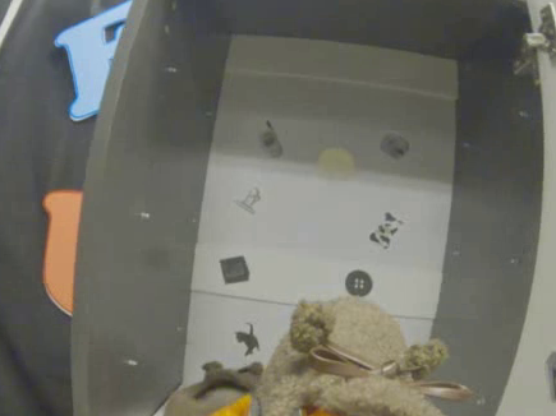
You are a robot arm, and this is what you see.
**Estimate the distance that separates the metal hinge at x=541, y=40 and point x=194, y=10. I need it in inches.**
13.4

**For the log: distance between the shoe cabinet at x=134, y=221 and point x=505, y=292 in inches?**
13.2

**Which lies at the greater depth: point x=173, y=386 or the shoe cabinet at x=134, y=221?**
point x=173, y=386

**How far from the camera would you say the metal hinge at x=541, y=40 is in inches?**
10.7

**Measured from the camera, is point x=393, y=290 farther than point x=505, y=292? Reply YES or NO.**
YES

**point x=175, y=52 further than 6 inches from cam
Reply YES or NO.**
YES

